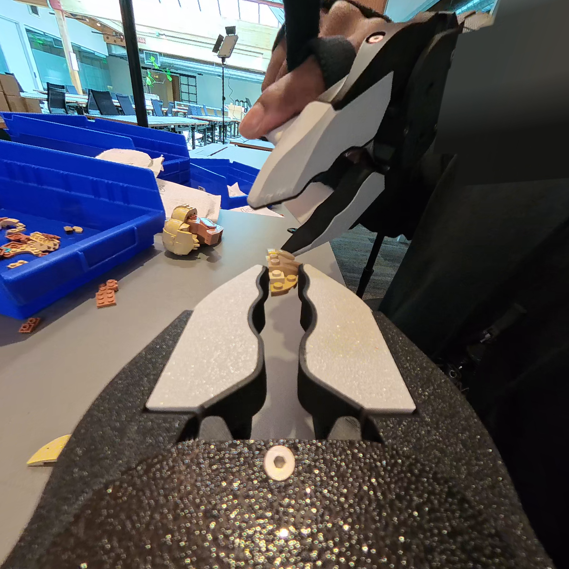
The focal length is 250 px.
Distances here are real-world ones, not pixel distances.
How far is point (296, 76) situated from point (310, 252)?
1.015 feet

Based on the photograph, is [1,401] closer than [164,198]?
Yes

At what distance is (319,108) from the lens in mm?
119

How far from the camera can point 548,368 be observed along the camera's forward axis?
0.155 meters

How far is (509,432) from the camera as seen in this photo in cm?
16.9

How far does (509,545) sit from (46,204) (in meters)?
0.552

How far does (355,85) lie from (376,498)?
0.484 ft

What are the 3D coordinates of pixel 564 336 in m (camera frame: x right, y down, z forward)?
(0.167, 0.032, 0.152)

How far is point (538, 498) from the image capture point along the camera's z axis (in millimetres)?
147

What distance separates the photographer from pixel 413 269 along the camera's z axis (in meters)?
0.269

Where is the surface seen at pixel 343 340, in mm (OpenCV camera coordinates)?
(19, 18, 81)

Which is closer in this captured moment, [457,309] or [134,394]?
[134,394]

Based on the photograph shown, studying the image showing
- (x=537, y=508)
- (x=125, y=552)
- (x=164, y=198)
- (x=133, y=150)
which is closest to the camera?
(x=125, y=552)

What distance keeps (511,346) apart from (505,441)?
0.210ft

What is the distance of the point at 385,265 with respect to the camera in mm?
2312

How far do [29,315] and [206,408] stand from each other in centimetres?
27.0

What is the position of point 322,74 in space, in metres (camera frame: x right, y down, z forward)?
(0.019, -0.107, 0.132)

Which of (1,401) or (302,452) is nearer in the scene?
(302,452)

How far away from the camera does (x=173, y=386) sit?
0.067 meters

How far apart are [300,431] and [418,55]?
0.766 ft

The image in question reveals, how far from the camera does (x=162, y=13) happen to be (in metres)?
5.053

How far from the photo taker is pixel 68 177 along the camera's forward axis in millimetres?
360

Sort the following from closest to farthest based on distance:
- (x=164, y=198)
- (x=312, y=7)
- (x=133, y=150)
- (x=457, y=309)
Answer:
(x=312, y=7), (x=457, y=309), (x=164, y=198), (x=133, y=150)
